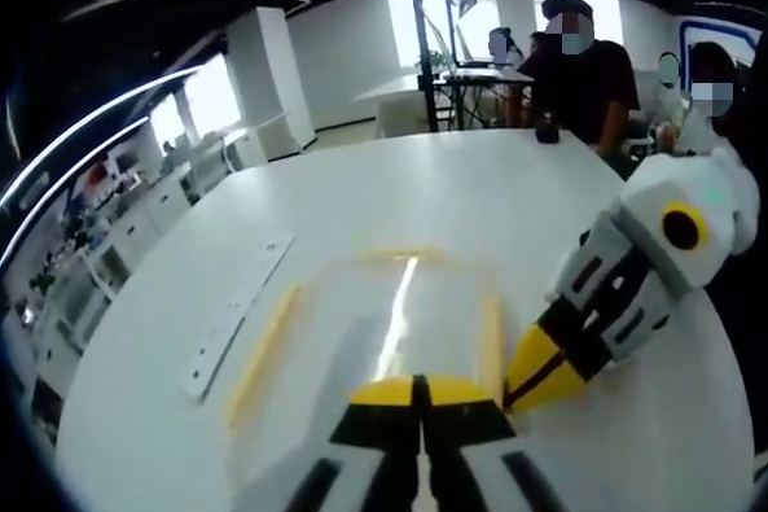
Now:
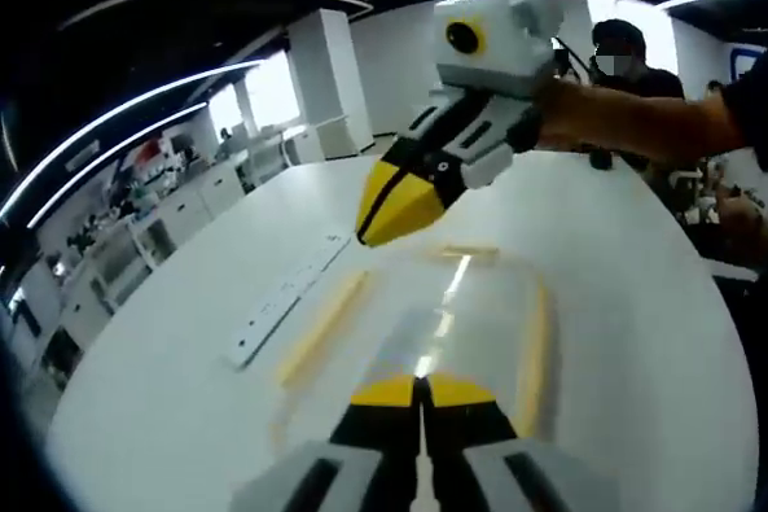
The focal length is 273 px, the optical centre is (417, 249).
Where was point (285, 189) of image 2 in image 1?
[225, 200]
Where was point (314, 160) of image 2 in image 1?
[256, 163]
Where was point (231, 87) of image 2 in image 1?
[171, 97]
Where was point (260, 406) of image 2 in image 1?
[224, 439]
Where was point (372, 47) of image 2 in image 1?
[310, 41]
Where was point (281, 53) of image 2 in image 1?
[219, 57]
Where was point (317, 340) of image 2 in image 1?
[266, 363]
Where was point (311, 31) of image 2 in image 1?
[248, 31]
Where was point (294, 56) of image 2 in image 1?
[232, 58]
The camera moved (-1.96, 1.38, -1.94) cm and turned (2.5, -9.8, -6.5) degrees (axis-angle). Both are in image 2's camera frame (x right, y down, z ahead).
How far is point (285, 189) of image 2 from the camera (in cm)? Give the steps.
Same point in image 1: (225, 200)
Lens distortion: too large to triangulate
Depth ≈ 76.0 cm
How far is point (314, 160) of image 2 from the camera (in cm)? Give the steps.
Same point in image 1: (256, 163)
Lens distortion: too large to triangulate
Depth ≈ 290.5 cm
